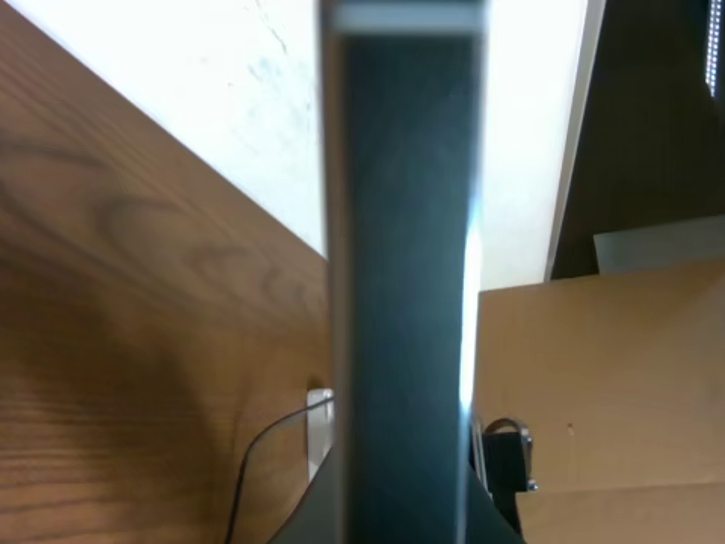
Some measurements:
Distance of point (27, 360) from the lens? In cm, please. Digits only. 29.8
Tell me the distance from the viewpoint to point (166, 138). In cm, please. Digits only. 45.6
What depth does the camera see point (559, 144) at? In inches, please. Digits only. 20.3
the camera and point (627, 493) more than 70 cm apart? yes
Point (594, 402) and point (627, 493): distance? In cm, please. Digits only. 17.2
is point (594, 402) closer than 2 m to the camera yes
